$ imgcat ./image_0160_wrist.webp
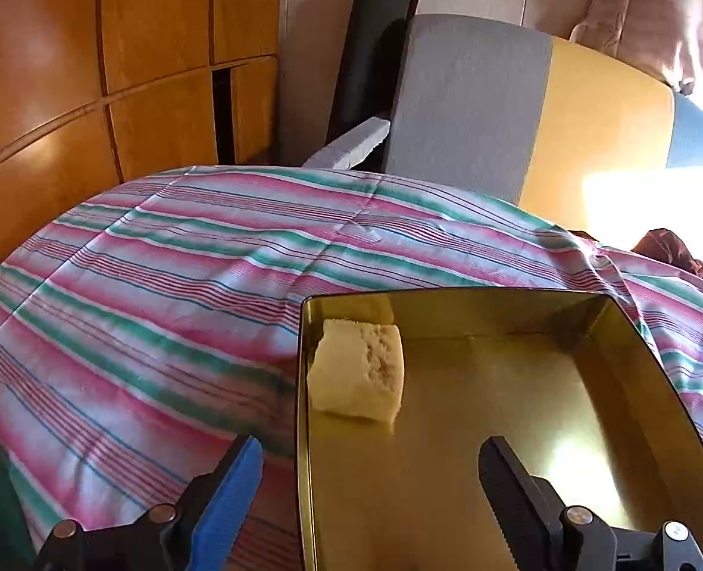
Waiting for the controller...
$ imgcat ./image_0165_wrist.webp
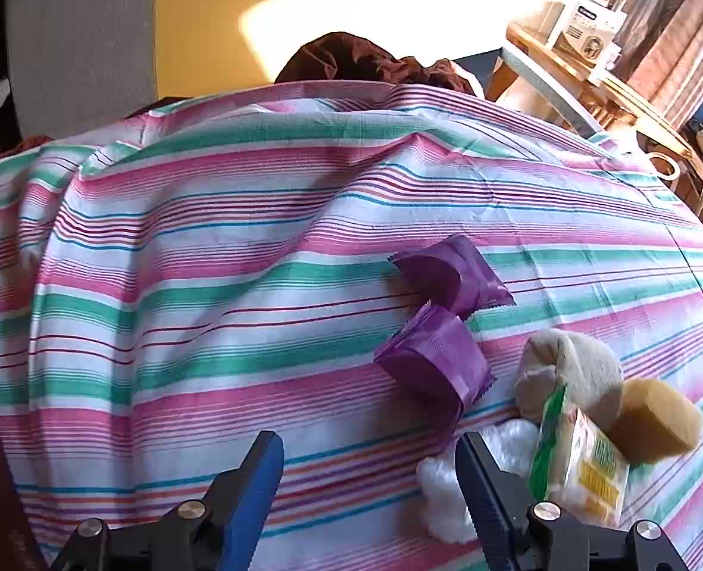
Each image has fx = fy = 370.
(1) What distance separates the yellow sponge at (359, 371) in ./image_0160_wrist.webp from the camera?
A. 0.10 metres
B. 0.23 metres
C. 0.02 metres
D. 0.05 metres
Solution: B. 0.23 metres
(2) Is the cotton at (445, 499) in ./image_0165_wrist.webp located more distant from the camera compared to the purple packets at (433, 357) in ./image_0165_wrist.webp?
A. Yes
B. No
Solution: B. No
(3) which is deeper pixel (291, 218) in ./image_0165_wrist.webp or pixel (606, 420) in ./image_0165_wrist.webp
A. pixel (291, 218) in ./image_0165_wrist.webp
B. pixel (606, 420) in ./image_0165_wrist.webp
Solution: A. pixel (291, 218) in ./image_0165_wrist.webp
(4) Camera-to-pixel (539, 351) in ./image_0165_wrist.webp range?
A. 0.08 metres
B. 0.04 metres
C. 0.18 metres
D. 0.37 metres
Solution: C. 0.18 metres
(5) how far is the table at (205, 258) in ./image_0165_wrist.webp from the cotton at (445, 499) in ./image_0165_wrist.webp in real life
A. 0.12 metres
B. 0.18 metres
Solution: B. 0.18 metres
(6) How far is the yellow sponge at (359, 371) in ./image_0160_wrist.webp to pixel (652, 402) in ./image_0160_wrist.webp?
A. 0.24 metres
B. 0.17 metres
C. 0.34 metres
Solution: A. 0.24 metres
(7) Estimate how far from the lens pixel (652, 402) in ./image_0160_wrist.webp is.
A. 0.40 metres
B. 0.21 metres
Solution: B. 0.21 metres
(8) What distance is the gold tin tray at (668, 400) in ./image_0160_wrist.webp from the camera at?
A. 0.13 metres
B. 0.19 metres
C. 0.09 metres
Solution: B. 0.19 metres
